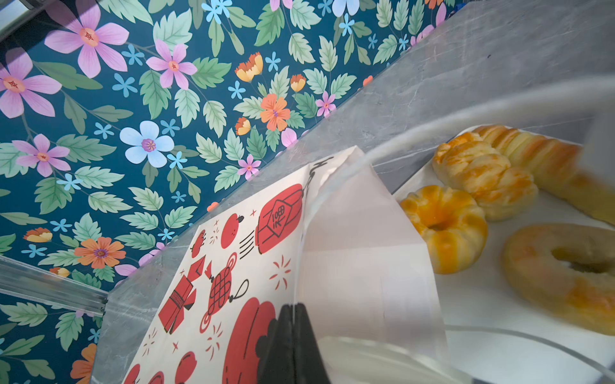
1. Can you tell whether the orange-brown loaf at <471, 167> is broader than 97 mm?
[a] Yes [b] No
b
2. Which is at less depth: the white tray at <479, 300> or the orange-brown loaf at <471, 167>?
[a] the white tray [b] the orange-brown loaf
a
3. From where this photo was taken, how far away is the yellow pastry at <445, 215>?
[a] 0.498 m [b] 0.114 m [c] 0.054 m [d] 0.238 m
d
